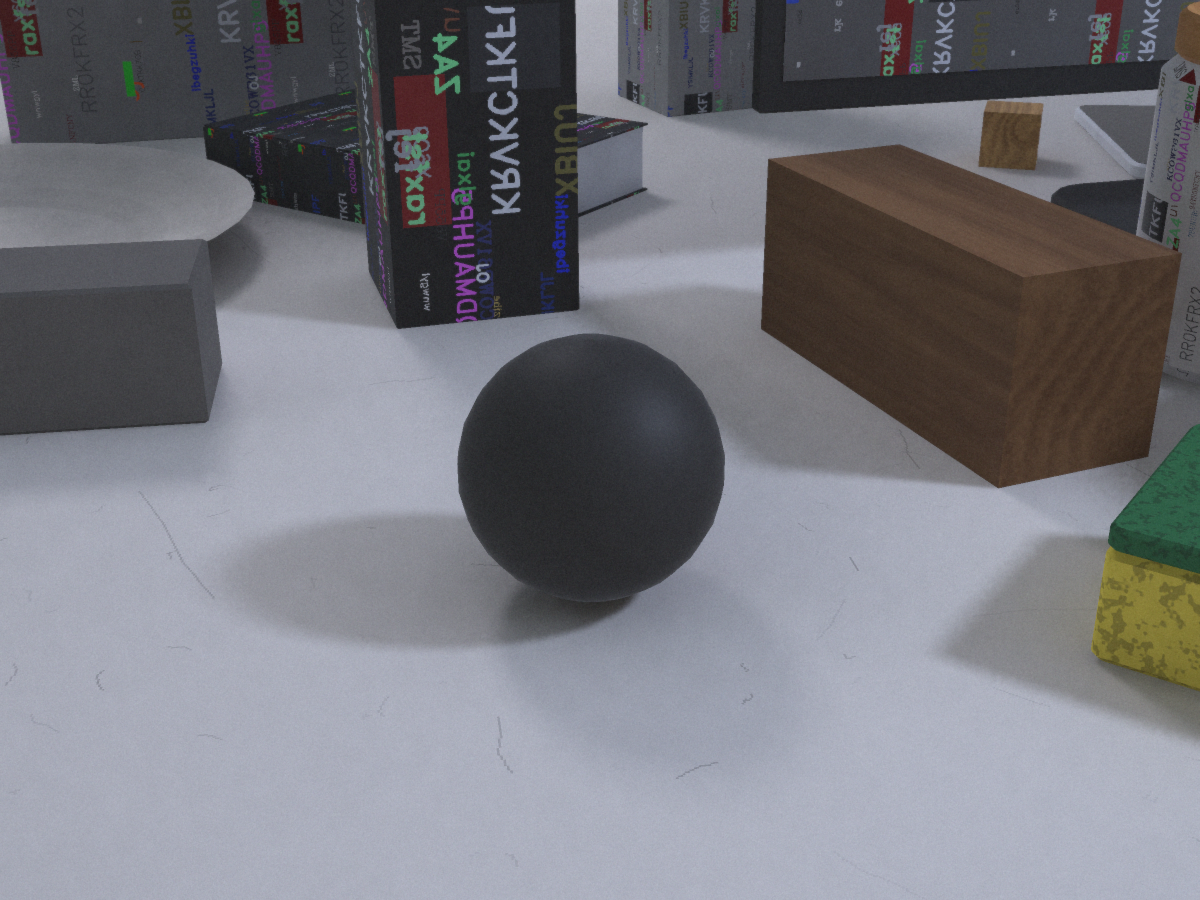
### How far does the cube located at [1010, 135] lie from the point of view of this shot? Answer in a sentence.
The photo places the cube located at [1010, 135] at a depth of 0.763 m.

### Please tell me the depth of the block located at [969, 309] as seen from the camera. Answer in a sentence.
In camera coordinates, the block located at [969, 309] has a depth of 0.430 m.

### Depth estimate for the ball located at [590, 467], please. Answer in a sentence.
From the lens, the ball located at [590, 467] is about 0.335 m away.

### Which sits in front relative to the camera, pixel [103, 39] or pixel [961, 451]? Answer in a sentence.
Between pixel [103, 39] and pixel [961, 451], the one that comes first in depth is pixel [961, 451].

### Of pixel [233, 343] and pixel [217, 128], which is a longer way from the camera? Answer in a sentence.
Between pixel [233, 343] and pixel [217, 128], the greater distance from the camera belongs to pixel [217, 128].

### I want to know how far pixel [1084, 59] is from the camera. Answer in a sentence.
Measured from the camera, pixel [1084, 59] is 0.582 m away.

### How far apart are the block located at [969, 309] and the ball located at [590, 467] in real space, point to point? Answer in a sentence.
The distance separating the block located at [969, 309] and the ball located at [590, 467] is roughly 0.152 m.

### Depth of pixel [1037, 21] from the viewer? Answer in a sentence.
The distance from the camera to pixel [1037, 21] is 0.571 m.

